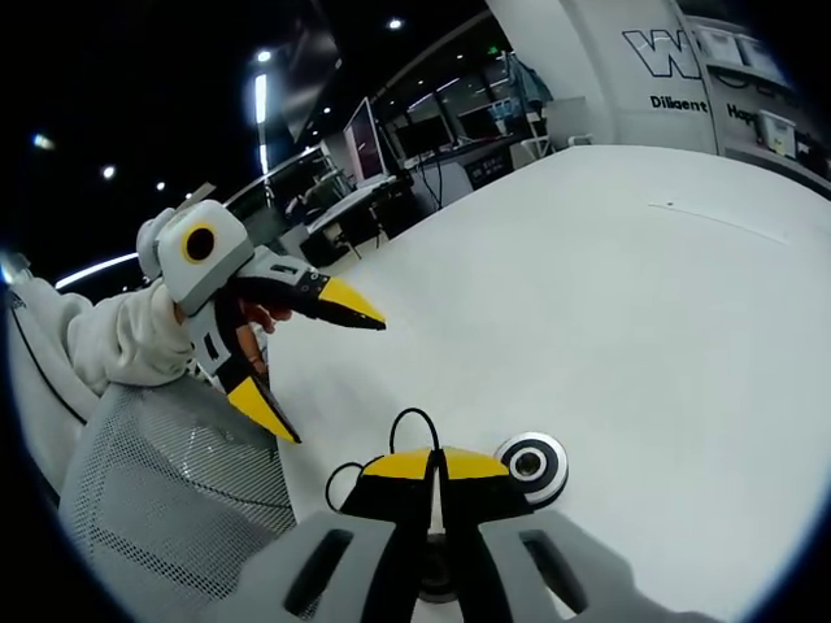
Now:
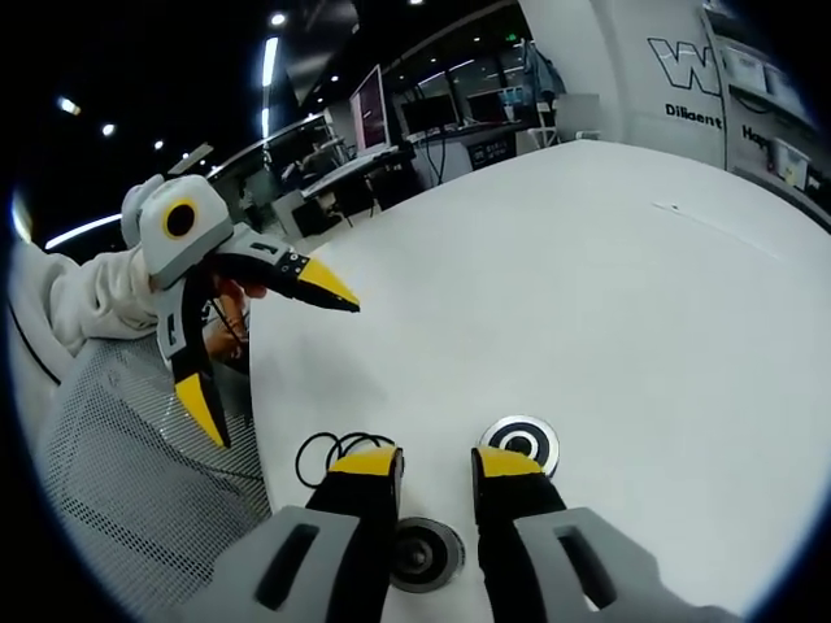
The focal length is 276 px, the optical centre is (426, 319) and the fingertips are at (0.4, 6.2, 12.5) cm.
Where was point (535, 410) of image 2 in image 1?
[544, 426]
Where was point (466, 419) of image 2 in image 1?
[482, 438]
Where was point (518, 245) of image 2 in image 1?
[521, 264]
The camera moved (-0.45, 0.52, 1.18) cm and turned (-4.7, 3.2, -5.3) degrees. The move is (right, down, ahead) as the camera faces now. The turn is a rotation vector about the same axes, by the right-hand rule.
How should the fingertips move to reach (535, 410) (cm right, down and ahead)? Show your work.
Match in image 1: (544, 426)
Lens distortion: too large to triangulate
Estimated depth ~ 15.1 cm
Right of the camera ~ 6.6 cm
Down from the camera ~ 5.5 cm
Offset = (right, down, depth) - fingertips = (6.6, 5.5, 15.1) - (0.4, 6.2, 12.5) = (6.2, -0.7, 2.6) cm
Between the fingers? no
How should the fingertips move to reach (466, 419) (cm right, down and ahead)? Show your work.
Match in image 1: (482, 438)
Lens distortion: too large to triangulate
Estimated depth ~ 16.2 cm
Right of the camera ~ 2.5 cm
Down from the camera ~ 6.2 cm
Offset = (right, down, depth) - fingertips = (2.5, 6.2, 16.2) - (0.4, 6.2, 12.5) = (2.1, 0.0, 3.7) cm
Between the fingers? no
